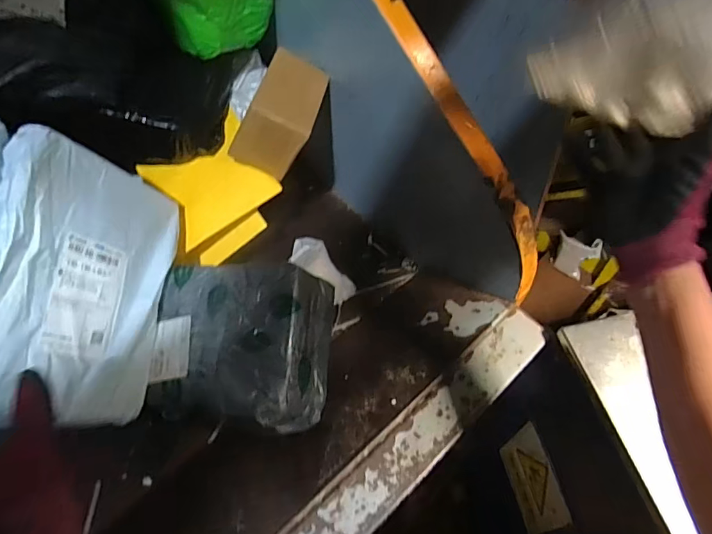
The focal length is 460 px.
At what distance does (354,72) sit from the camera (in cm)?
62.3

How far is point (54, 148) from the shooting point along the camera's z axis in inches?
19.95

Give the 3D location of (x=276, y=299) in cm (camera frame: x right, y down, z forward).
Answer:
(-9.3, 3.8, 55.7)

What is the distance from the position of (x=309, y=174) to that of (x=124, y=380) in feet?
1.571

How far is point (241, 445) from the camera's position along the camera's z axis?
1.981 feet

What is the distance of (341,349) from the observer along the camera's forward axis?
689 mm

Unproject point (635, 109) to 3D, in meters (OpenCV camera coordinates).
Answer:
(0.276, -0.155, 0.435)

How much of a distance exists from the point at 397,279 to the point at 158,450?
1.367 feet

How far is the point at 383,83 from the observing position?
590 millimetres

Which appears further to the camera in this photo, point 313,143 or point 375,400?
point 313,143

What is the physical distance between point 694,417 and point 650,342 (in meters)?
0.061

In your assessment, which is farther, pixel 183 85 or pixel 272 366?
pixel 183 85

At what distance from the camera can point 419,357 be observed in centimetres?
62.8

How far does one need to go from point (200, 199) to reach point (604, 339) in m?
0.589

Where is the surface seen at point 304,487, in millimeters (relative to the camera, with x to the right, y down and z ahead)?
(-56, 248, 533)

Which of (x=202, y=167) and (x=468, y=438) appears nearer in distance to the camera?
(x=202, y=167)

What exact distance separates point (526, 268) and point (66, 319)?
1.783 feet

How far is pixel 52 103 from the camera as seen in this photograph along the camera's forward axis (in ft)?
1.813

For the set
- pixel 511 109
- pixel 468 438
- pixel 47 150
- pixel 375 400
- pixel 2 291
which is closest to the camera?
pixel 2 291

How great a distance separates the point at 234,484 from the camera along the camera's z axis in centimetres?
56.5

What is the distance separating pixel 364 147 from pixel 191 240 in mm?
293

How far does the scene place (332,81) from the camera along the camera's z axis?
2.214 feet

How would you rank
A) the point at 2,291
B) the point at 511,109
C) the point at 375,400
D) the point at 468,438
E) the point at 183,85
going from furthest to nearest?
the point at 511,109
the point at 468,438
the point at 183,85
the point at 375,400
the point at 2,291
